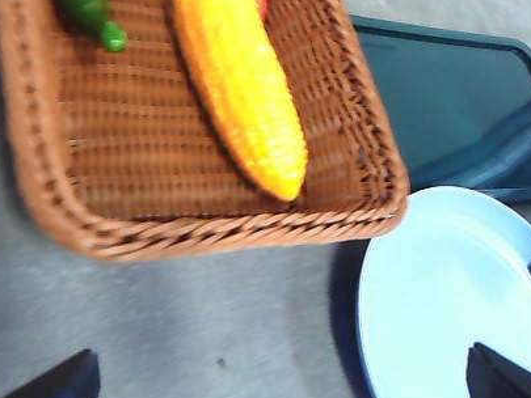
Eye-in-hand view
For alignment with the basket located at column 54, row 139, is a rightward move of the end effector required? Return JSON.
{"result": false}
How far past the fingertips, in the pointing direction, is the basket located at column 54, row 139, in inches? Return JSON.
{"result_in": 5.2}
